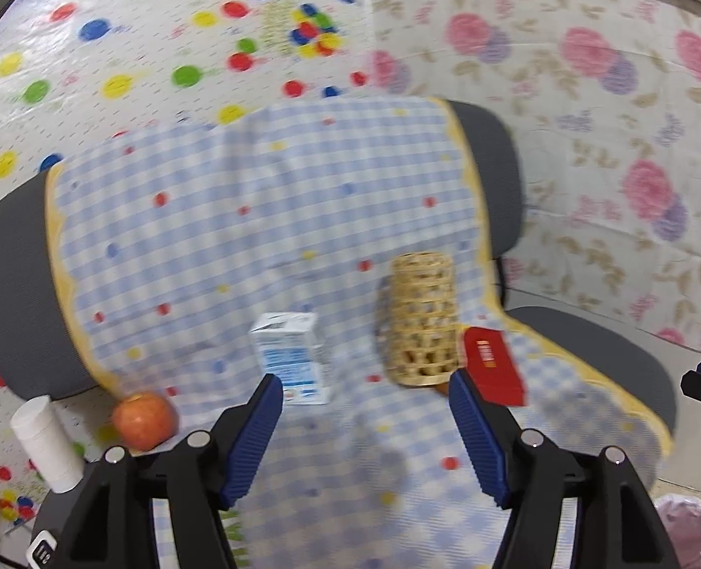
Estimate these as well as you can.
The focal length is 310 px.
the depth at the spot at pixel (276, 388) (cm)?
10.7
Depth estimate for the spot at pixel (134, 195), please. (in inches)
10.4
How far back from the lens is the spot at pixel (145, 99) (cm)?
34.3
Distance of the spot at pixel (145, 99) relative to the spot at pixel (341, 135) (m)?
0.335
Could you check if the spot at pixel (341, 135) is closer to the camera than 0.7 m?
yes
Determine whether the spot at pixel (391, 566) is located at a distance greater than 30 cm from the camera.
no
